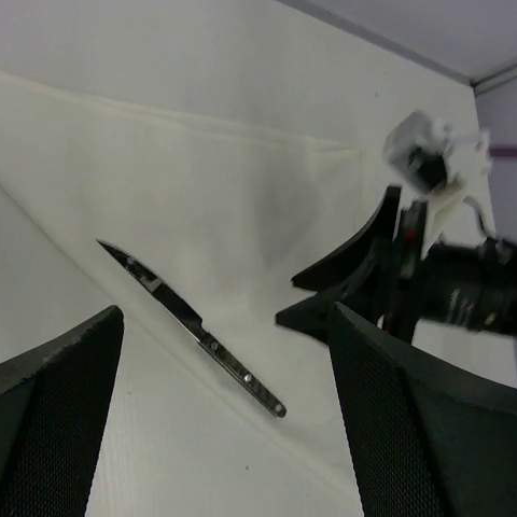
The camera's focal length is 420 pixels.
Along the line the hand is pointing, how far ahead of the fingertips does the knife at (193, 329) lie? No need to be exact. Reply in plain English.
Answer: 106 mm more.
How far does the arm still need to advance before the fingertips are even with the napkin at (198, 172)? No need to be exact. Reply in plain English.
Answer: About 232 mm along the axis.
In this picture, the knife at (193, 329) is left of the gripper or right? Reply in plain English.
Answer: Hmm, left.
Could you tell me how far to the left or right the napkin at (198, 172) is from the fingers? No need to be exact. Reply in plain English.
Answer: 23 mm to the left.
